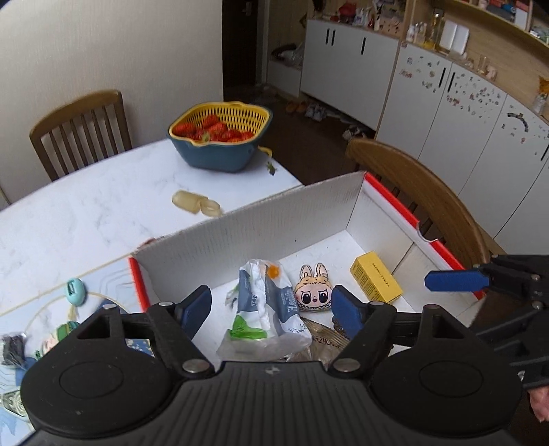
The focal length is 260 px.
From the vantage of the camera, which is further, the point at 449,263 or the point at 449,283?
the point at 449,263

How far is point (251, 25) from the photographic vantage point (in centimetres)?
225.8

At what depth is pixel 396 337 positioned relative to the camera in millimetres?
86

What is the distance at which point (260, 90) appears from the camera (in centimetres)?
265.0

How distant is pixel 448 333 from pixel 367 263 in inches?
9.28

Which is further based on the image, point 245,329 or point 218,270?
point 218,270

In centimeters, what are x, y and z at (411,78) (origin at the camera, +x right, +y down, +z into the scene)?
(97.0, -104.5, 137.4)

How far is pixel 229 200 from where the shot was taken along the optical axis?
40.8cm

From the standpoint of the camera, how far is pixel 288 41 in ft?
7.988

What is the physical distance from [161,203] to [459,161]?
1767 mm

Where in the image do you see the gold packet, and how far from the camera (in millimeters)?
(323,338), 234 millimeters

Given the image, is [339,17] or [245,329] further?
[339,17]

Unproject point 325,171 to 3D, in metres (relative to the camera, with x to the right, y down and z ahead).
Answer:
(0.377, -0.404, 1.761)

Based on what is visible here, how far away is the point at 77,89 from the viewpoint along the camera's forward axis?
29.26 inches

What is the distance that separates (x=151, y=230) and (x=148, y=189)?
0.327 ft

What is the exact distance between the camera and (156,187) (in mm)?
423

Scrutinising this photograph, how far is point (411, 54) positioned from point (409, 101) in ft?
1.185

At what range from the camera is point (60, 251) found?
1.040 feet
